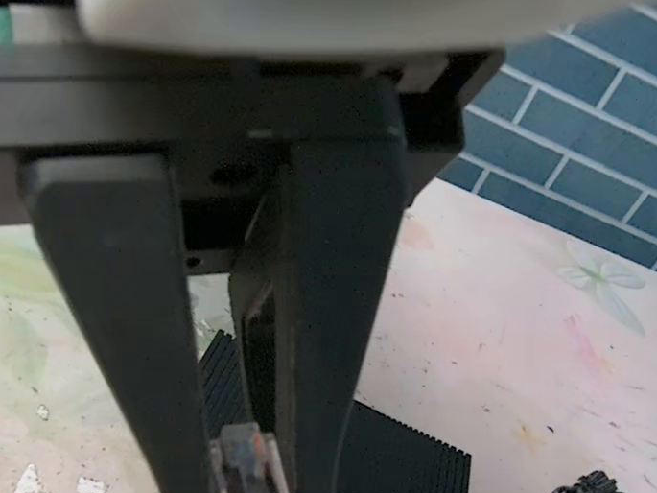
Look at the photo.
### How far does the black plug at pixel (246, 481) lie from the point of view of this shot? In centimetres, please. Format: JSON
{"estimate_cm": 9.8}

### Could you tell me how far apart the switch at pixel (408, 472) and the black plug at pixel (246, 481) really are? In centimetres, please. Format: JSON
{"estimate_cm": 21.2}

### Give me the depth of pixel (493, 461). In centimetres, please. Format: JSON
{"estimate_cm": 36.1}

